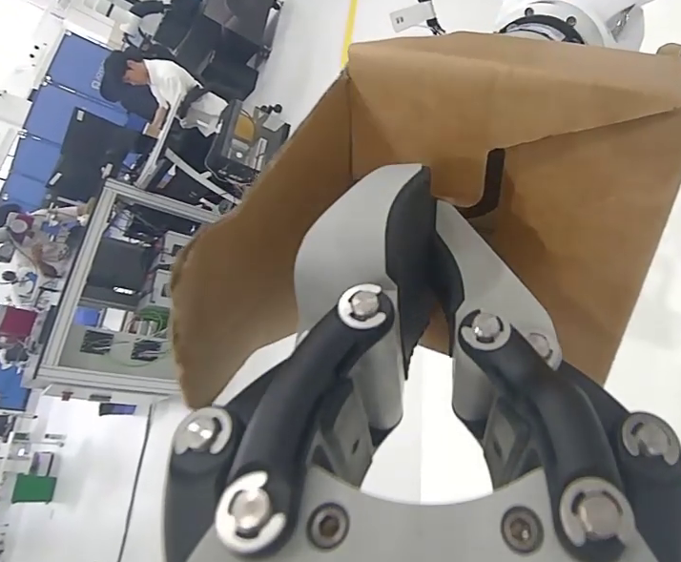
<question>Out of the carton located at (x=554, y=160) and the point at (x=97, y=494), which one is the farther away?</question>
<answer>the point at (x=97, y=494)</answer>
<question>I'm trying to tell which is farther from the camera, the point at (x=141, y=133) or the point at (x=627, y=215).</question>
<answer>the point at (x=141, y=133)</answer>
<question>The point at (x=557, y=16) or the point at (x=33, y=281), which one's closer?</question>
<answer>the point at (x=557, y=16)</answer>
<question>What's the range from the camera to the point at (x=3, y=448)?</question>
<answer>6.22 m</answer>
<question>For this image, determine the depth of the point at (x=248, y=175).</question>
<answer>3.12 m</answer>
